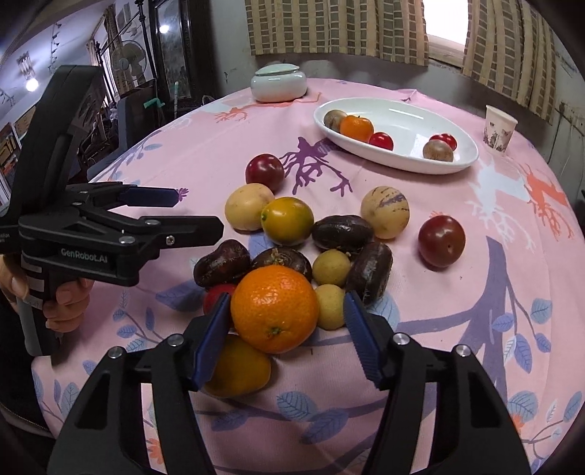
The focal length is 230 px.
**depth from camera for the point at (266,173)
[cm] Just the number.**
20.8

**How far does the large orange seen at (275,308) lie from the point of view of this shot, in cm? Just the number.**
9.6

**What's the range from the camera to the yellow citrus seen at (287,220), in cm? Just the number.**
15.7

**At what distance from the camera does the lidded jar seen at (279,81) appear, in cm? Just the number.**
41.5

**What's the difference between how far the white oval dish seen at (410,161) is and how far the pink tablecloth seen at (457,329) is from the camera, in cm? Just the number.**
8.2

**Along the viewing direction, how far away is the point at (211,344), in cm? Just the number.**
8.1

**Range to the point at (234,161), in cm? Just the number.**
28.1

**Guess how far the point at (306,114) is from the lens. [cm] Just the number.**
37.2

